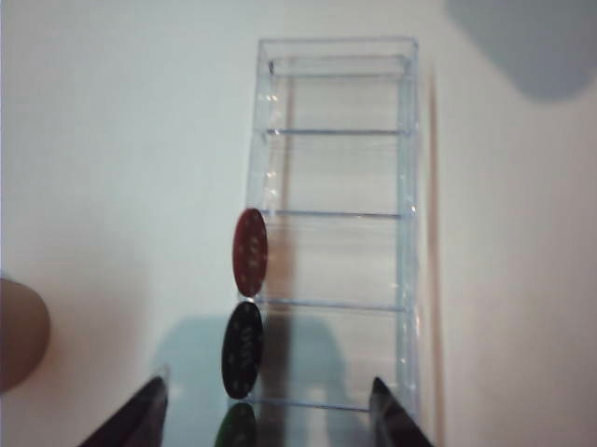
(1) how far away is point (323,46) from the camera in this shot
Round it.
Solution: around 0.23 m
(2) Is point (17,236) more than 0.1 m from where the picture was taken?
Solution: yes
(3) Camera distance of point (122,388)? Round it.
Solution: around 0.20 m
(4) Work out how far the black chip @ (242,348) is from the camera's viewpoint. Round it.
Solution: around 0.17 m
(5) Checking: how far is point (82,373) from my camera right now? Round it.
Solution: around 0.20 m
